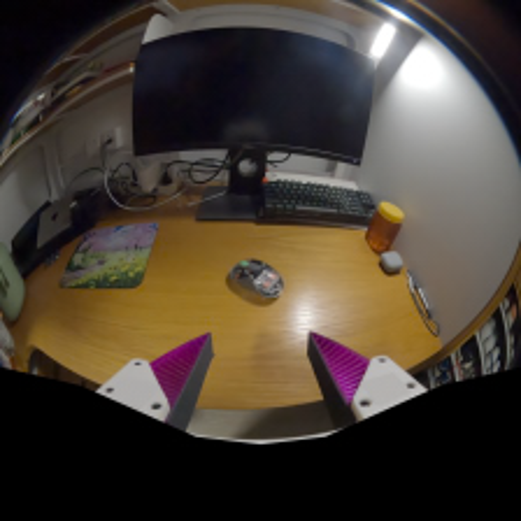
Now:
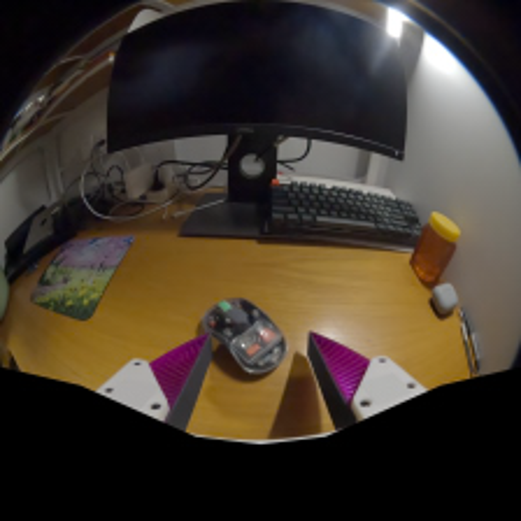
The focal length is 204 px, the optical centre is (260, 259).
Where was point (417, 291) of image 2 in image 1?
[369, 256]
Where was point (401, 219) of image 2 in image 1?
[359, 206]
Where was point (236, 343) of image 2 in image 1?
[255, 282]
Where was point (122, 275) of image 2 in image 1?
[158, 251]
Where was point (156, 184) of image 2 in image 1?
[166, 179]
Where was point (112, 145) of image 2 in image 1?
[139, 150]
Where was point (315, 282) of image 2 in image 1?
[296, 249]
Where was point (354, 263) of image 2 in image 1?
[322, 237]
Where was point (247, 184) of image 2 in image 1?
[244, 181]
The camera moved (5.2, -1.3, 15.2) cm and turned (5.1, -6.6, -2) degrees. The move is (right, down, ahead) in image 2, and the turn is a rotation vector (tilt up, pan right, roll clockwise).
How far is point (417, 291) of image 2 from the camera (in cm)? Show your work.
Same point in image 1: (369, 256)
Lens distortion: too large to triangulate
Depth by eye ≈ 26.8 cm
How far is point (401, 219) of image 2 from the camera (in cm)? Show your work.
Same point in image 1: (359, 206)
Lens distortion: too large to triangulate
Depth by eye ≈ 35.0 cm
